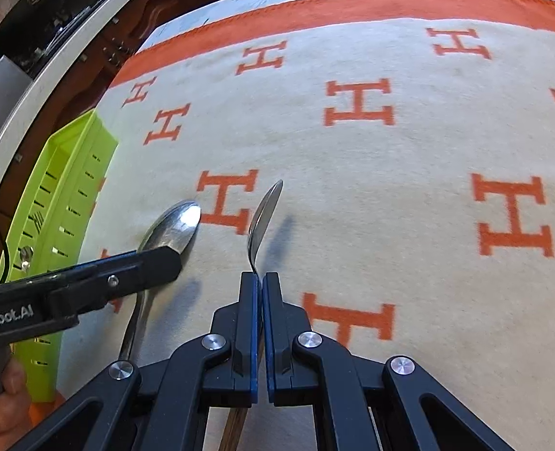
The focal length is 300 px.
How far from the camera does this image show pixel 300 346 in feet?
0.26

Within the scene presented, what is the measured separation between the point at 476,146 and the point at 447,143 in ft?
0.06

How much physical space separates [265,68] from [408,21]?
0.14m

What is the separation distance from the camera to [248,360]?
0.250 ft

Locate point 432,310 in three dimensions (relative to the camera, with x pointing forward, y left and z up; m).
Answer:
(0.122, -0.072, -0.040)

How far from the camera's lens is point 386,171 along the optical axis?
0.16 metres

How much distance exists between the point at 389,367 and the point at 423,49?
22.2cm

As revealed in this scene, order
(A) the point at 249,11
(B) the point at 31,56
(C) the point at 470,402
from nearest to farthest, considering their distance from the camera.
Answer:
(C) the point at 470,402
(A) the point at 249,11
(B) the point at 31,56

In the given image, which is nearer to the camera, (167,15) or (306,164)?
(306,164)

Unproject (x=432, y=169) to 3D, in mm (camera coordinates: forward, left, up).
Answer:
(147, -86, 30)

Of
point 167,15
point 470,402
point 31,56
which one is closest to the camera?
point 470,402

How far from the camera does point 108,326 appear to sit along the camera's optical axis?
186 mm

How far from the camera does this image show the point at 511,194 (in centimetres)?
12.3

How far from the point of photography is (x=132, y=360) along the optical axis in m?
0.17

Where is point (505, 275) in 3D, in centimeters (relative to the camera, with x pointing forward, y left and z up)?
(11.2, -11.1, -2.6)

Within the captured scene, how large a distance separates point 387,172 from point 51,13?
2.798ft

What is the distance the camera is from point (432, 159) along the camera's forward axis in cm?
14.9

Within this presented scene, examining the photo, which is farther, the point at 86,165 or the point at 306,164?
the point at 86,165

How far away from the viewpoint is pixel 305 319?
0.311 ft

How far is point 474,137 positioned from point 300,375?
16.0cm

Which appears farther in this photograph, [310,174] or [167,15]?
[167,15]

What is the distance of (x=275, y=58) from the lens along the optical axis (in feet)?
0.78

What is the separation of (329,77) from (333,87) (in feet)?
0.04
